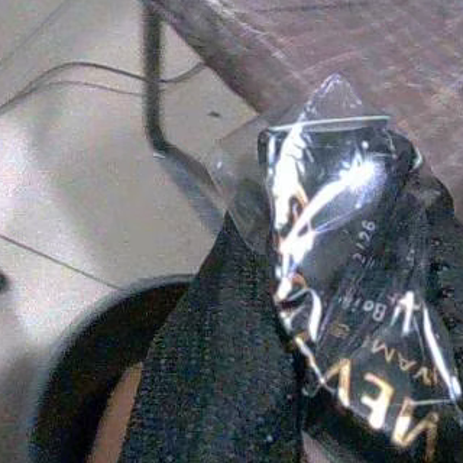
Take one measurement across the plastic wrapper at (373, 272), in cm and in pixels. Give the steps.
True span ≈ 1.9 cm
Opposite edges: (277, 315), (426, 250)
Span in pixels = √((426 - 277)² + (315 - 250)²) = 163 px
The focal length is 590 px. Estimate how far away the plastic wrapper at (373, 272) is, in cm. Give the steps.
Depth = focal length · true span / span in pixels = 590 · 1.9 / 163 = 6.9 cm
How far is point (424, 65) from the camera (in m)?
0.488
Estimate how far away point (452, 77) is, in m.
0.481
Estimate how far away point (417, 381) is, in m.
0.062
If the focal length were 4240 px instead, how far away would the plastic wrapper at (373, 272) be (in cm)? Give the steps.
Depth = focal length · true span / span in pixels = 4240 · 1.9 / 163 = 49.4 cm
